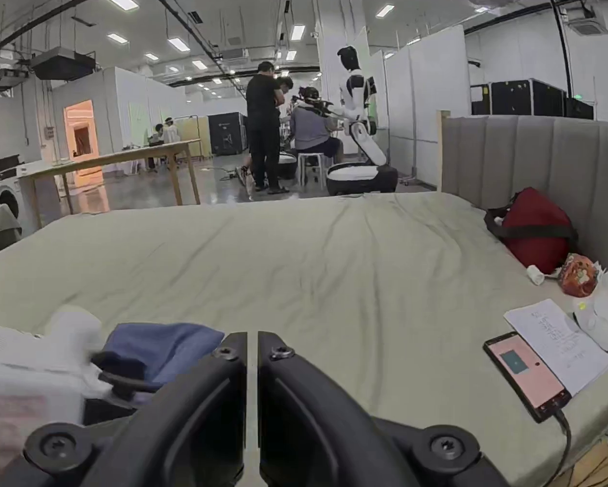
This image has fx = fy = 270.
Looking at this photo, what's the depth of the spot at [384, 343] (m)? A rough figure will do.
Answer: Around 0.39 m.
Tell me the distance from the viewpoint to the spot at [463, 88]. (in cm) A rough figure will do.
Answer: Around 210 cm.
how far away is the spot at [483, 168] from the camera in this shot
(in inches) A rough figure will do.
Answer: Around 34 in.
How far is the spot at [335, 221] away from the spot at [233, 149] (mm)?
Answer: Around 7694 mm.
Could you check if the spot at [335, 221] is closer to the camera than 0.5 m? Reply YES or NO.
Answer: NO.
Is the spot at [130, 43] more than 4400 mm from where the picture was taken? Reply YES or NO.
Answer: YES.
